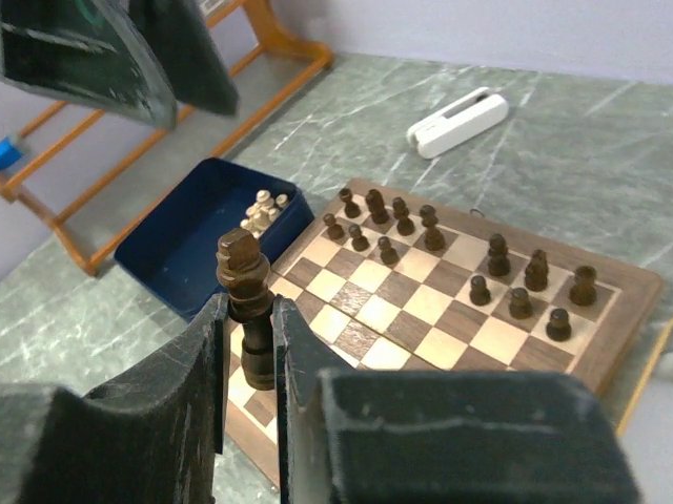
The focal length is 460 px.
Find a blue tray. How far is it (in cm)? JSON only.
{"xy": [164, 252], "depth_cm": 59.7}
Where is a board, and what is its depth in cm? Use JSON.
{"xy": [393, 315], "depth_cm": 38.5}
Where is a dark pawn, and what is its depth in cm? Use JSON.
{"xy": [557, 326], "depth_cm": 30.8}
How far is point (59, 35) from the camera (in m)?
0.19
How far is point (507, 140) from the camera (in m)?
0.48
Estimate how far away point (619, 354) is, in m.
0.30
